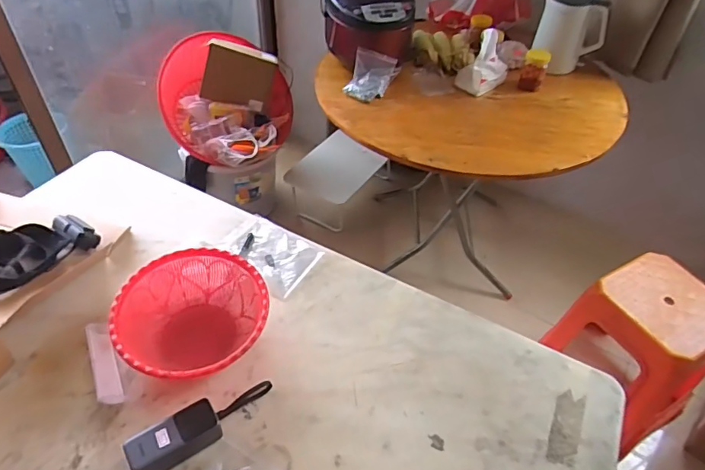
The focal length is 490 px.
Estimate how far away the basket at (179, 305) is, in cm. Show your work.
Opposite edges: (109, 312), (269, 311)
Real span ≈ 28.8 cm
Span in the image = sqrt((269 - 109)^2 + (312 - 311)^2) = 160 px
Distance = focal length * real span / span in the image = 490 * 28.8 / 160 = 88.2 cm
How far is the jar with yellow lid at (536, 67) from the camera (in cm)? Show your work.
Opposite edges: (540, 49), (527, 91)
Real span ≈ 13.8 cm
Span in the image = sqrt((540 - 527)^2 + (91 - 49)^2) = 44 px
Distance = focal length * real span / span in the image = 490 * 13.8 / 44 = 153.7 cm
